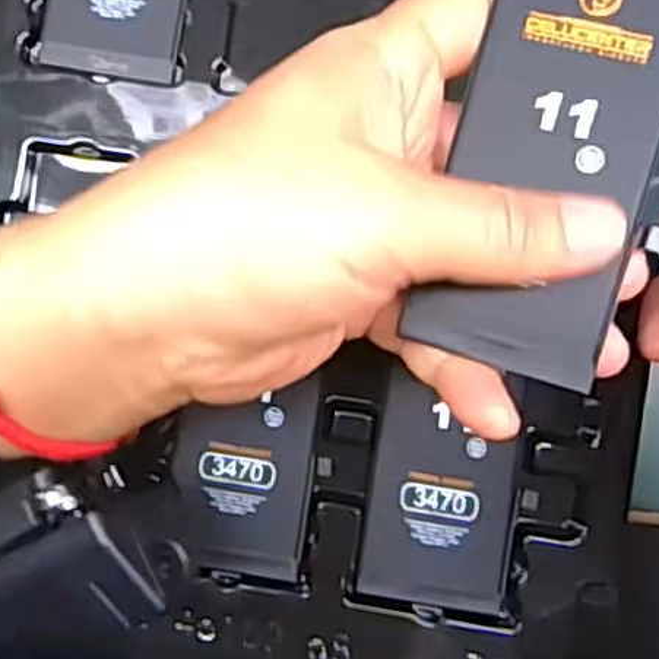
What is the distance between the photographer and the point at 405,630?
287 millimetres

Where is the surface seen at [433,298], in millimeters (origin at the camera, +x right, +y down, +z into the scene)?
(24, -7, 216)

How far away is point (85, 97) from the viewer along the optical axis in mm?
281

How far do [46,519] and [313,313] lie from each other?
91mm

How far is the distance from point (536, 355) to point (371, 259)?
0.185 feet

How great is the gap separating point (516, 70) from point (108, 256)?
0.333 ft

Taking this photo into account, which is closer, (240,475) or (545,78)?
(545,78)

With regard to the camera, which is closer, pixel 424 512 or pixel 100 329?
pixel 100 329

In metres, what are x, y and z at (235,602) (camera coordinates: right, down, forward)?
(-0.029, 0.083, 0.286)

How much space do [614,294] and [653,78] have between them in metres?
0.05

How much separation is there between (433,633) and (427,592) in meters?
0.01

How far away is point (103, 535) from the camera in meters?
0.21

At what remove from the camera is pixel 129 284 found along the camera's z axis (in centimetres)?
17.9

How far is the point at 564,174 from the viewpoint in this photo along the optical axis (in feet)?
0.69

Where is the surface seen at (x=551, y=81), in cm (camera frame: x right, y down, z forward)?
(4.9, -5.6, 21.0)

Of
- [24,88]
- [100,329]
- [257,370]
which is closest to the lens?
[100,329]

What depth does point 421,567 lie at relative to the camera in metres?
0.29

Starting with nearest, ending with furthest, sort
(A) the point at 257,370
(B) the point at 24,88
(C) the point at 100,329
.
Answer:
(C) the point at 100,329, (A) the point at 257,370, (B) the point at 24,88

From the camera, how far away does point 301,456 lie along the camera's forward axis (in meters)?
0.29

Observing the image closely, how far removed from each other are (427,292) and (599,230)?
40mm

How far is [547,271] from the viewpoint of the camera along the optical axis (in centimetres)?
19.5

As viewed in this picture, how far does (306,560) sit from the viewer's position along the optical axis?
0.29 m
